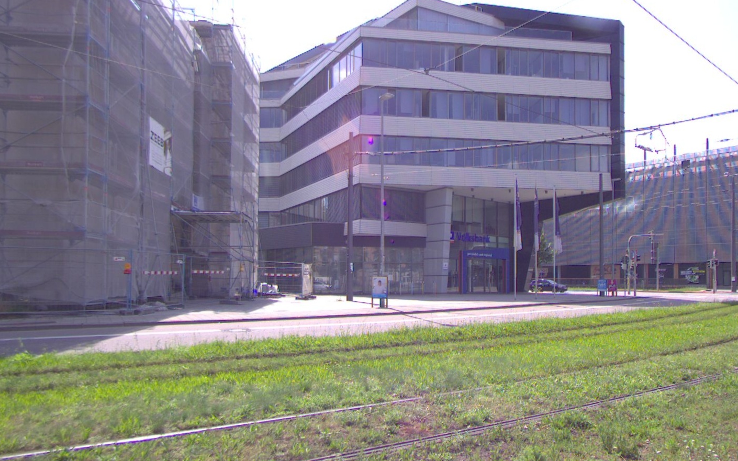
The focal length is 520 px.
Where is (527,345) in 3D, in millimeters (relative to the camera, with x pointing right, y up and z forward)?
(3010, -2080, 9479)

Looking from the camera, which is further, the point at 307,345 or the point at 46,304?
the point at 46,304

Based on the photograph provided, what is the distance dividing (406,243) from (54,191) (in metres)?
28.6

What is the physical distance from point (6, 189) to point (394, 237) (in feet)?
93.2

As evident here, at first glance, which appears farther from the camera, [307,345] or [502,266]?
[502,266]

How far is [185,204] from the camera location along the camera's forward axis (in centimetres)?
2642

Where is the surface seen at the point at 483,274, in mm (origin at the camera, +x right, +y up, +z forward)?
(10601, -3900, 46900)

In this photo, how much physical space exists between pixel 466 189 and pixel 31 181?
32.4 m

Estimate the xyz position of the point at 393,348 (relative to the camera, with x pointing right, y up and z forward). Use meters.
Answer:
(0.46, -2.09, 9.36)

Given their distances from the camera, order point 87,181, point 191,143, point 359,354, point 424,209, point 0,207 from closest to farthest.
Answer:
point 359,354 → point 0,207 → point 87,181 → point 191,143 → point 424,209

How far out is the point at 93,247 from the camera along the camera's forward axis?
66.5 ft

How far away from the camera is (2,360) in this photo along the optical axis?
8.05 metres

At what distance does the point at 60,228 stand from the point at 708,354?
17332 millimetres

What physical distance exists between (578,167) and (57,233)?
39.6 meters

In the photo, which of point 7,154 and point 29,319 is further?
point 7,154

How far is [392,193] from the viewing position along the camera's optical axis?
41.6 m

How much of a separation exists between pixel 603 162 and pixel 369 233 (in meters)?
20.3

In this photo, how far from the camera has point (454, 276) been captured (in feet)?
146

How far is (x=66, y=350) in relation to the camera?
889 cm

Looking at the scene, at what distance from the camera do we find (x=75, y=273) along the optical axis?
18.7m

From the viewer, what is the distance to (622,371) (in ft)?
23.5

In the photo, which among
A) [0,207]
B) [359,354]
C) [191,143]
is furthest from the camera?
[191,143]

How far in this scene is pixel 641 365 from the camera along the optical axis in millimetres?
7396
